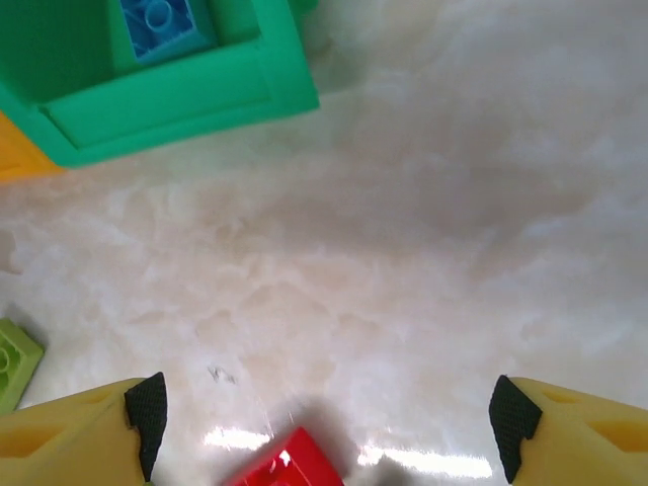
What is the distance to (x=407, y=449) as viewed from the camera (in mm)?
163

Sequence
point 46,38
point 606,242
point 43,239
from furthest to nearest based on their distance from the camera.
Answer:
point 43,239
point 46,38
point 606,242

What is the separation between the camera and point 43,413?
0.072 metres

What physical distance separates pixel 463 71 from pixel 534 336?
106mm

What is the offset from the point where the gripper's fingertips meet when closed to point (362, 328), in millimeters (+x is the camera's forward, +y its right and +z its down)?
(75, 16, -1)

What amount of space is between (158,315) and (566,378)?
0.180m

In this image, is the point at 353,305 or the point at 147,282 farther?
the point at 147,282

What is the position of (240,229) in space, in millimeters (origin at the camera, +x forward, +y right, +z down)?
(184, -39, -8)

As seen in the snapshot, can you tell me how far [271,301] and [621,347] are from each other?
0.136 meters

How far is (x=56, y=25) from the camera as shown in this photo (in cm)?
17.1

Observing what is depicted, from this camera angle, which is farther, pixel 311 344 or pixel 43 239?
pixel 43 239

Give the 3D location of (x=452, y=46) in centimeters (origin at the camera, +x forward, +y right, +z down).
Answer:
(15.7, 5.1, -8.0)

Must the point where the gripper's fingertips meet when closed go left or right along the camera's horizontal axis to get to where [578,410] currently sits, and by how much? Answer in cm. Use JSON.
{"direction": "right", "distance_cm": 4.6}

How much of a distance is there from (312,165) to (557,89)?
0.099 metres

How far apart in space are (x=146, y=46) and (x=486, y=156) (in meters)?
0.149

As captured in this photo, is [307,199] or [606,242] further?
[307,199]

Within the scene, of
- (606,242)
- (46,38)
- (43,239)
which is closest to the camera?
(606,242)

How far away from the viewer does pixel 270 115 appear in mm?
149

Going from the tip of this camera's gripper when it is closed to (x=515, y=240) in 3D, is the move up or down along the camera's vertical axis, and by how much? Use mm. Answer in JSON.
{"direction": "up", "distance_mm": 38}

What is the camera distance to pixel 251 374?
18.3 centimetres

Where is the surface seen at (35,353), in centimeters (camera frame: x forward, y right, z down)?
(21.2, -15.5, 5.7)

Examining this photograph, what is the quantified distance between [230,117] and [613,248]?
5.82 inches

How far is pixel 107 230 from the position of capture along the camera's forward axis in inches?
8.12

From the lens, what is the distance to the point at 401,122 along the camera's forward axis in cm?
16.3

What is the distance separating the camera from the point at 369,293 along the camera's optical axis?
16.7 centimetres

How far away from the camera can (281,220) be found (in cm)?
17.8

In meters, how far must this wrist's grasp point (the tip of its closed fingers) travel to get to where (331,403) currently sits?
0.085
